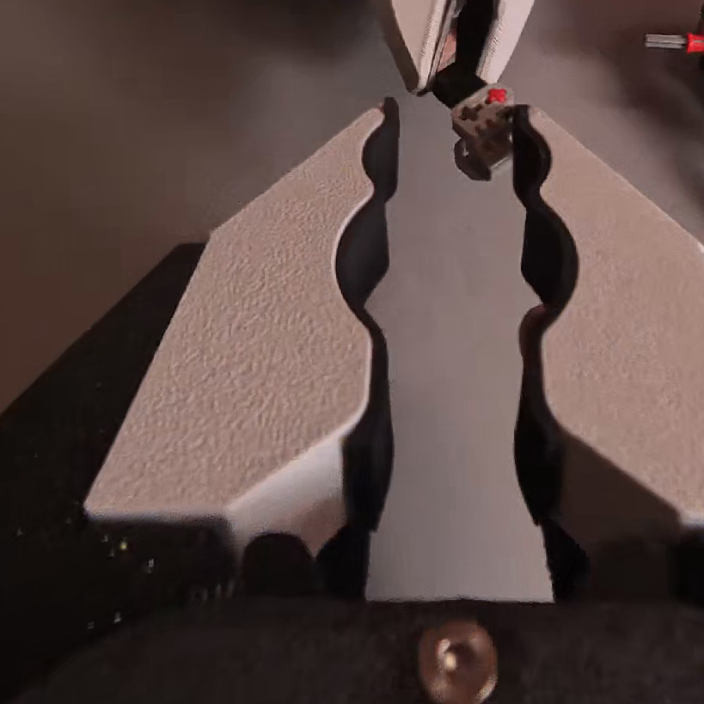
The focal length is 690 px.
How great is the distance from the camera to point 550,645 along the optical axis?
0.182ft

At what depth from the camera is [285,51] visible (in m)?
0.241

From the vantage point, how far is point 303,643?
0.192 feet

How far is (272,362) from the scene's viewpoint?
82mm

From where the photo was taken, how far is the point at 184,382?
8.2cm

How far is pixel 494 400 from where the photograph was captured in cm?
19.1

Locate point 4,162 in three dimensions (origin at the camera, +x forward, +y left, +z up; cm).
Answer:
(21.2, 10.0, 5.8)

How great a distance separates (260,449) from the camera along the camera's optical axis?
0.246 feet

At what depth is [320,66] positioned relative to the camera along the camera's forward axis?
240 mm

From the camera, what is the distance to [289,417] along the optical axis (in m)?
0.077
